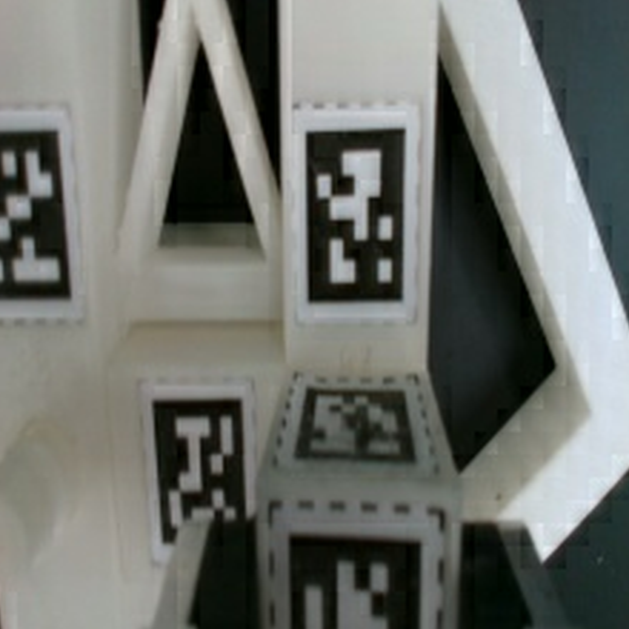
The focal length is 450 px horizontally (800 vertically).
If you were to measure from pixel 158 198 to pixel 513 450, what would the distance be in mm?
152

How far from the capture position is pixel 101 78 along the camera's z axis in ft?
0.299

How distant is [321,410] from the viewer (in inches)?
3.01

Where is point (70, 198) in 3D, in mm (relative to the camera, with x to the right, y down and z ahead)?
(-49, -13, 91)

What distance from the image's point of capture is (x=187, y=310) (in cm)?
10.0

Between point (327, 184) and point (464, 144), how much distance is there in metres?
0.112

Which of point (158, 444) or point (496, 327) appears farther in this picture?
point (496, 327)

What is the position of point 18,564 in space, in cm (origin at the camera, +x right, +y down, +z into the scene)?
(-5.5, 2.6, 8.5)

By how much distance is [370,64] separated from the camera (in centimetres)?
8.5

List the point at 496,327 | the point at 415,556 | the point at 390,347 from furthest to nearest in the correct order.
the point at 496,327
the point at 390,347
the point at 415,556

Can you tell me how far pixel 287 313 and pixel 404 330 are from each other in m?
0.024

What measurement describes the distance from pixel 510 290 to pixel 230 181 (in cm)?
12.1

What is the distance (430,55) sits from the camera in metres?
0.084

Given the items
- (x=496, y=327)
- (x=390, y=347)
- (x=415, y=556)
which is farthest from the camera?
(x=496, y=327)

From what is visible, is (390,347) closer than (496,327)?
Yes

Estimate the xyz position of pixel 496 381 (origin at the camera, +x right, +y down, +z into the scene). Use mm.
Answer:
(79, 16, 196)

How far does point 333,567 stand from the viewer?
0.213 ft

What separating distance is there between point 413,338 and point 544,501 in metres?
0.111

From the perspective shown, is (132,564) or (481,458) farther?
(481,458)

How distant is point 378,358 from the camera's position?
9.4cm

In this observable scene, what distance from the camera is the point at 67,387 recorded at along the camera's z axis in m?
0.097

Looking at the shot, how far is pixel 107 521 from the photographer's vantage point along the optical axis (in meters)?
0.101

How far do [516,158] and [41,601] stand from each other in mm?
155
